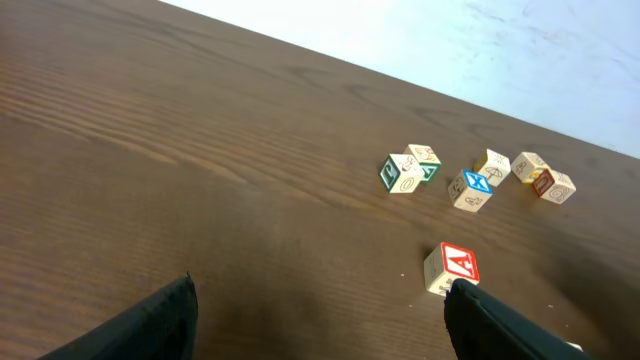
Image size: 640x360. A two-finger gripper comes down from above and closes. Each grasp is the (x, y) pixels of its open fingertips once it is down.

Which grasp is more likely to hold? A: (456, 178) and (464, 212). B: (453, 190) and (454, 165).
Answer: A

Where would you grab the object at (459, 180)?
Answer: [[443, 171], [492, 223]]

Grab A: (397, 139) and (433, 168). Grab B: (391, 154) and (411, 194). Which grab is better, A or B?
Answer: B

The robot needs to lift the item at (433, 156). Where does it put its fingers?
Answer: [[371, 167], [441, 179]]

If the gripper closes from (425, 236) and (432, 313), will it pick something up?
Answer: Yes

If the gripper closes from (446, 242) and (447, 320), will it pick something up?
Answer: Yes

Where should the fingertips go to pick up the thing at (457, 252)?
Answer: [[415, 266], [472, 285]]

